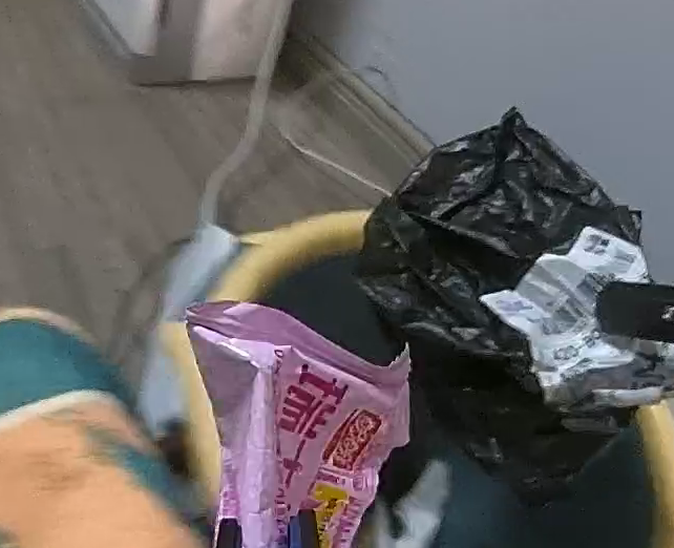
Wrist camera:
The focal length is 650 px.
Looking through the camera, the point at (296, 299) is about 33 centimetres away.
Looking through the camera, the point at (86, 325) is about 57 centimetres away.
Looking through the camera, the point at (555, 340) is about 22 centimetres away.
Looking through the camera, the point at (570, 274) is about 22 centimetres away.
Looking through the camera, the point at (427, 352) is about 24 centimetres away.
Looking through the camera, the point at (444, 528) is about 46 centimetres away.
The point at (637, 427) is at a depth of 33 centimetres.
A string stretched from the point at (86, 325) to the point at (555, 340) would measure 47 centimetres.
